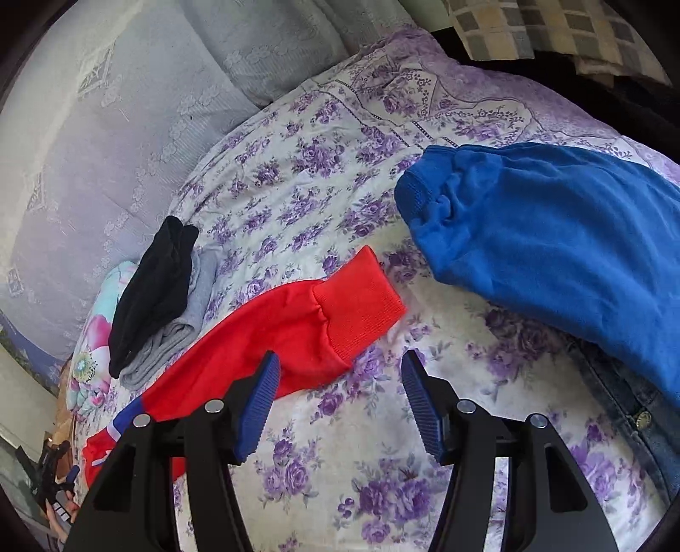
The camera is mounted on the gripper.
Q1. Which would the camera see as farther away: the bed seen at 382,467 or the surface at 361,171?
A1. the surface at 361,171

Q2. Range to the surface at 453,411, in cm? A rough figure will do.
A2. roughly 7 centimetres

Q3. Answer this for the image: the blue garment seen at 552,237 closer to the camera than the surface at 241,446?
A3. no

